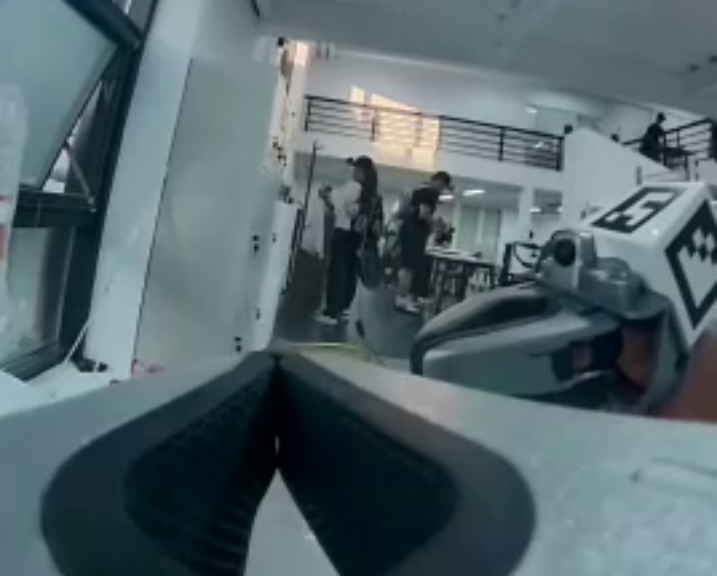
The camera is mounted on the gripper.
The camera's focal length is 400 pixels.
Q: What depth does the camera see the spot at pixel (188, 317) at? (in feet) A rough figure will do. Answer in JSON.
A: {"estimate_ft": 6}
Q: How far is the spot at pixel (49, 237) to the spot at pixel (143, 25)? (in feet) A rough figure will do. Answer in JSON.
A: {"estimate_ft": 4}
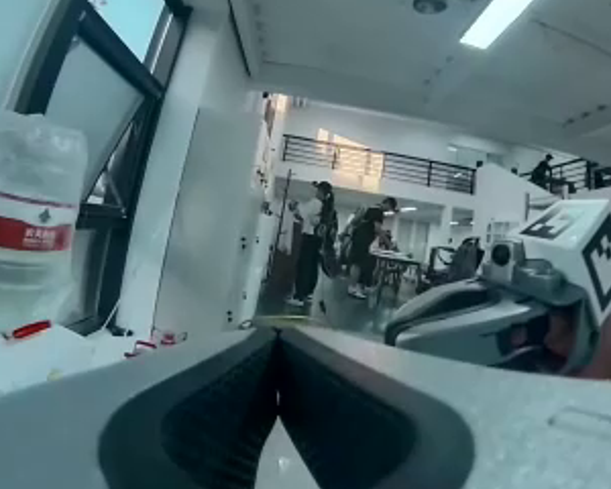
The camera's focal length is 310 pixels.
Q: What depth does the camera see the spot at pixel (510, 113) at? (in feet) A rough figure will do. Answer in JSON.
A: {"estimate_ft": 10}
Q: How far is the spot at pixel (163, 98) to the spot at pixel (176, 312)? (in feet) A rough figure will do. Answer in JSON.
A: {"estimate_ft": 4}
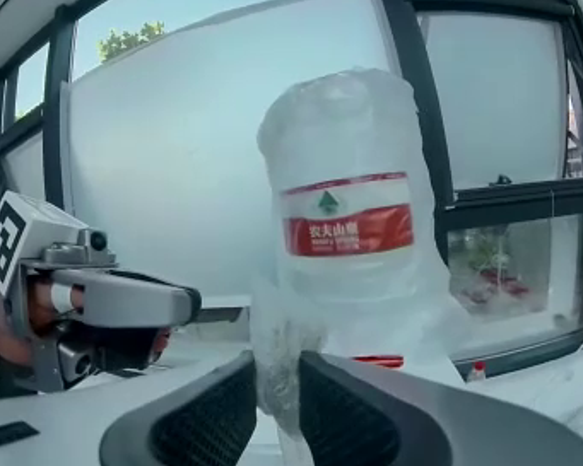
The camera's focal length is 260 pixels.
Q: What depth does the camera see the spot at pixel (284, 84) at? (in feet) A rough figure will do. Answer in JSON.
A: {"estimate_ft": 3}
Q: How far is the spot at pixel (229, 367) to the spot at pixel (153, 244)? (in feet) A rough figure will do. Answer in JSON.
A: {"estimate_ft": 4}
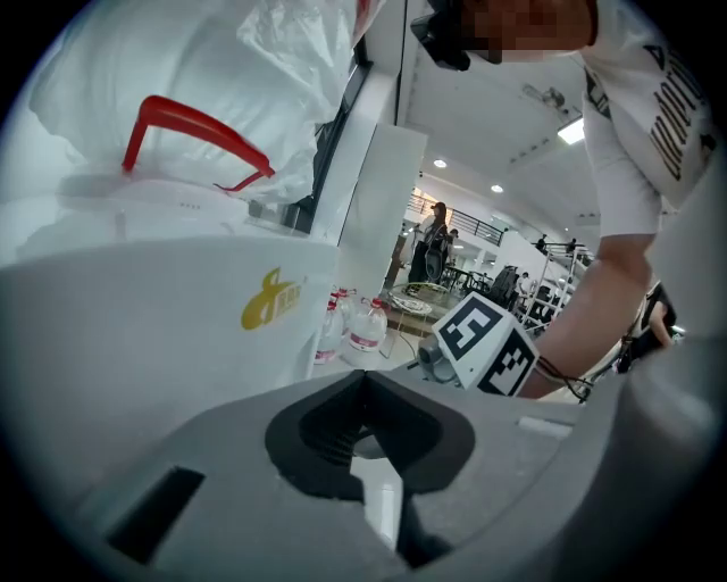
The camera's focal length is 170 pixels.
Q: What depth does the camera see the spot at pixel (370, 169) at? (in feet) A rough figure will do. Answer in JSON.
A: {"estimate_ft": 4}
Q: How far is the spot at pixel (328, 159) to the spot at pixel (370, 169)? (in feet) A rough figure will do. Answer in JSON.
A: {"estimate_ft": 1}
